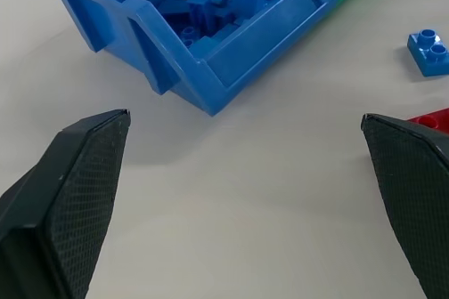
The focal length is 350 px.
Prompt: Check this for me: is the blue block seen at 434,60 wider than 30 millimetres?
(A) No (B) Yes
Response: A

Prompt: Does the blue block seen at 434,60 need moving right or left to be centred horizontally in the frame?
(A) left (B) right
Response: A

